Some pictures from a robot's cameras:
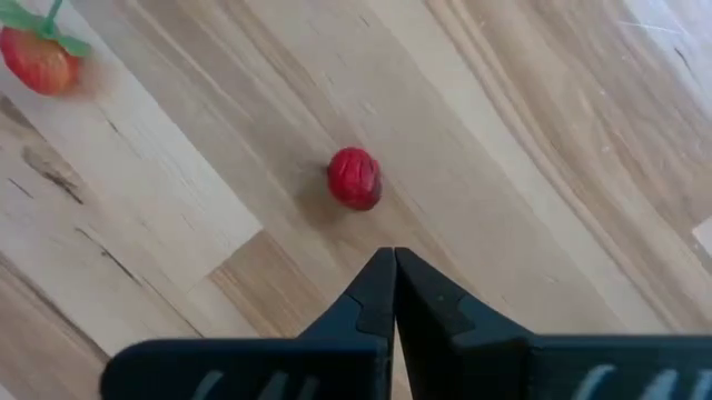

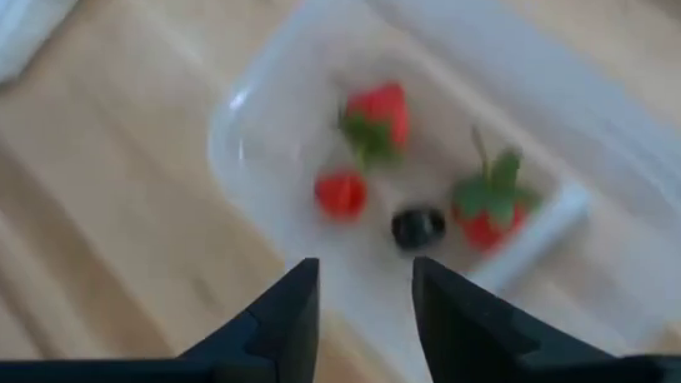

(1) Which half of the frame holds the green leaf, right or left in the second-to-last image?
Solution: Left.
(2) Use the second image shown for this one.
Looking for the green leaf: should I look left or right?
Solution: Right.
